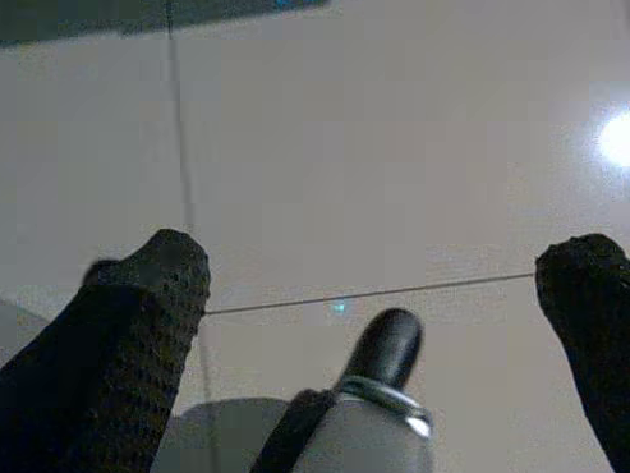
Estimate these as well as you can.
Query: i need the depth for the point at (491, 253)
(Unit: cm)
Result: 59.1 cm
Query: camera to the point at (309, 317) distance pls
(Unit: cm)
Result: 61.6 cm
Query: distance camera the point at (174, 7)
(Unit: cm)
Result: 66.1 cm
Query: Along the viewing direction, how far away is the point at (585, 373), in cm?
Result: 8.3 cm
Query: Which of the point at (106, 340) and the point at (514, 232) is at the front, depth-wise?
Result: the point at (106, 340)
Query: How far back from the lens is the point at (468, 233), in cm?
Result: 59.5 cm
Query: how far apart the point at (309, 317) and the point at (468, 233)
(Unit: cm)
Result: 21.2 cm
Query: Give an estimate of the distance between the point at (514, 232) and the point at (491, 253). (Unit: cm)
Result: 3.7 cm
